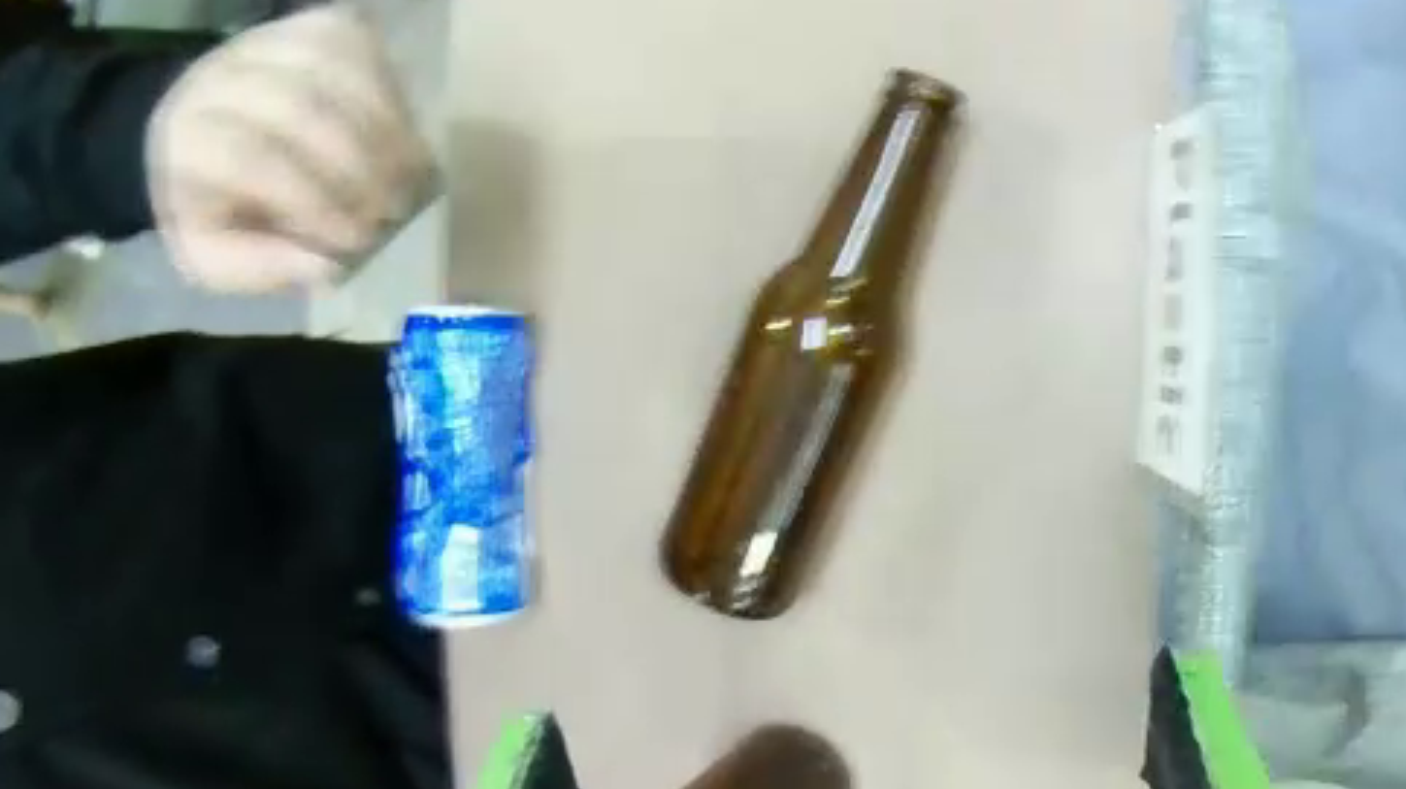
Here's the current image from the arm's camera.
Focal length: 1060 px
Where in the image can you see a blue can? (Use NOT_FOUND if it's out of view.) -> [461, 464]
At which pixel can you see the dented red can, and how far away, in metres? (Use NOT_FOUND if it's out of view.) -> NOT_FOUND
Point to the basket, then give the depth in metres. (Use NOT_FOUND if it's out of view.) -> NOT_FOUND
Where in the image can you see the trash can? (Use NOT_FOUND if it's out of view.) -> NOT_FOUND
